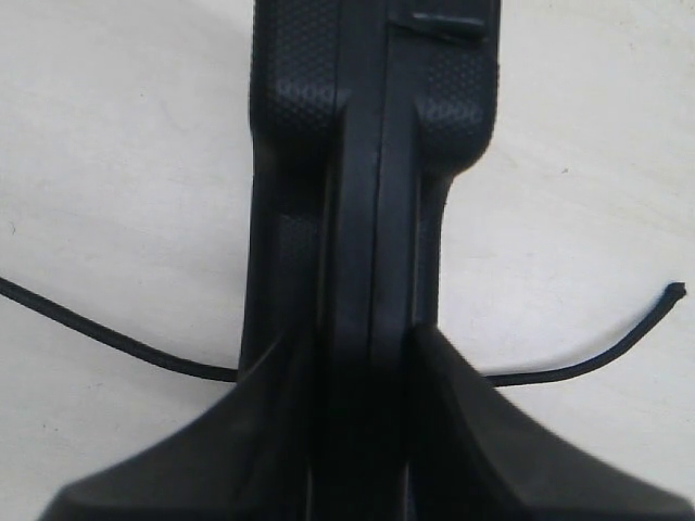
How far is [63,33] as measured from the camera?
0.318 metres

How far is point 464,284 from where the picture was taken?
13.47 inches

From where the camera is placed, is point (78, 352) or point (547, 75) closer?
point (78, 352)

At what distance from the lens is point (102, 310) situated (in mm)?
307

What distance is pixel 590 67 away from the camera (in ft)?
1.224

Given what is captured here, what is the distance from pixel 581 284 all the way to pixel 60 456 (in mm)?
331

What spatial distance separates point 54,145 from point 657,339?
0.398 metres

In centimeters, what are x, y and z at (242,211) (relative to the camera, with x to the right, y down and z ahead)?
(-6.3, -1.8, 32.5)

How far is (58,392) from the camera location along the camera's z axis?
0.301 meters

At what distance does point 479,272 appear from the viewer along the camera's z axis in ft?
1.131

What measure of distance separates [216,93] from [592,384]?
30.2 cm

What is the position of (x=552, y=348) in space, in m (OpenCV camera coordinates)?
(0.133, 0.070, 0.348)

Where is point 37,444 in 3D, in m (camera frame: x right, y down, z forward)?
(-0.170, 0.113, 0.298)

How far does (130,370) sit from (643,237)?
0.339 metres

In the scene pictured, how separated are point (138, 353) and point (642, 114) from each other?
14.38 inches

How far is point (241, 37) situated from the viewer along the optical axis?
334 millimetres

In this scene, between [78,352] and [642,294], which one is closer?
[78,352]

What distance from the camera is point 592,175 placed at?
36.4 centimetres

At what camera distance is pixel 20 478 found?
295mm

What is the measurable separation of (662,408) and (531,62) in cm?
24.8
